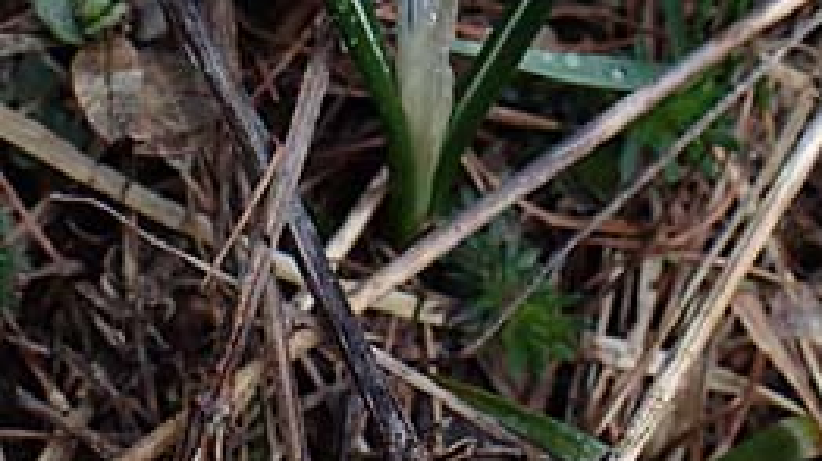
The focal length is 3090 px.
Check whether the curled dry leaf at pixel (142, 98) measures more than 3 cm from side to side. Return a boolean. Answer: false
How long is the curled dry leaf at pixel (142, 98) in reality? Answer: roughly 2 cm
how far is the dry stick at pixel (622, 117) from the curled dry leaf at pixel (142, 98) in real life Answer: roughly 6 cm
